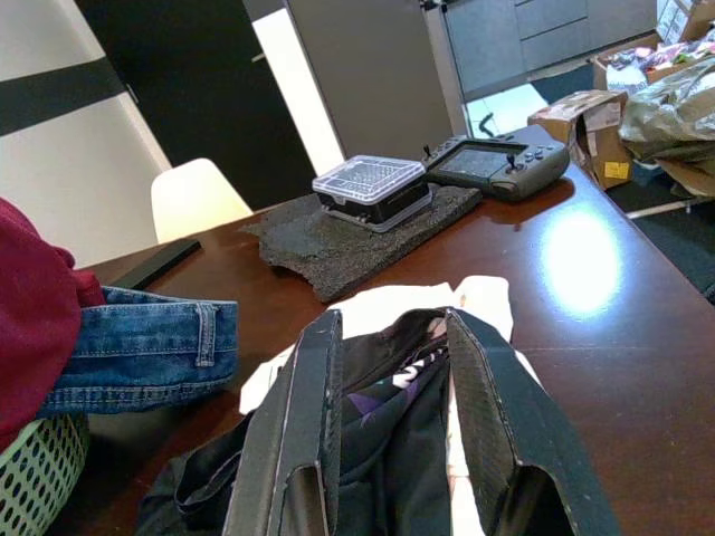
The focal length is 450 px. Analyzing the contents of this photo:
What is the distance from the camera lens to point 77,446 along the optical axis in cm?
36.5

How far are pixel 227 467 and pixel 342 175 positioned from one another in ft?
1.398

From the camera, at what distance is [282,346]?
454mm

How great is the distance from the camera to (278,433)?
0.230 feet

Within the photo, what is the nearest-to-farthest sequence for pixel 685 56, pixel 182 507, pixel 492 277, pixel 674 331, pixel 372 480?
pixel 372 480
pixel 182 507
pixel 674 331
pixel 492 277
pixel 685 56

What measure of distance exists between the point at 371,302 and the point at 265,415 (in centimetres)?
30.4

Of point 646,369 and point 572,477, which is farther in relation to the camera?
point 646,369

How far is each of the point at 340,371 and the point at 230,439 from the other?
0.207 meters

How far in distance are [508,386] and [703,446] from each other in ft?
0.751

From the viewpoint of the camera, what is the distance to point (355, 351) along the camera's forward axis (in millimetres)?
272

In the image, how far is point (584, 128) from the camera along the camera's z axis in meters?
1.616

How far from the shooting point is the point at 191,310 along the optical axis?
1.240 feet

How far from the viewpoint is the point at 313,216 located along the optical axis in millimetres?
659

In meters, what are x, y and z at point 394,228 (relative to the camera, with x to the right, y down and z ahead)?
(0.049, -0.047, 0.543)

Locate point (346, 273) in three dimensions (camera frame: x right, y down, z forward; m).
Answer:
(-0.008, 0.006, 0.507)

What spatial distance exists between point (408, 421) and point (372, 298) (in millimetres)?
142

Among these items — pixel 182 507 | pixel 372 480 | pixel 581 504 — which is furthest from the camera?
pixel 182 507

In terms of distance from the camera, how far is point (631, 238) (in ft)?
1.289

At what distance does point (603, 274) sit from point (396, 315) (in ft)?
0.574

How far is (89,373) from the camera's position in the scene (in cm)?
33.8

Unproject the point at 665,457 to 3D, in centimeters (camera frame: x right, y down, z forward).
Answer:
(16.2, 9.8, 23.4)

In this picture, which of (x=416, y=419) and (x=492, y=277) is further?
(x=492, y=277)

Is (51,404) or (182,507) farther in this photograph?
(51,404)
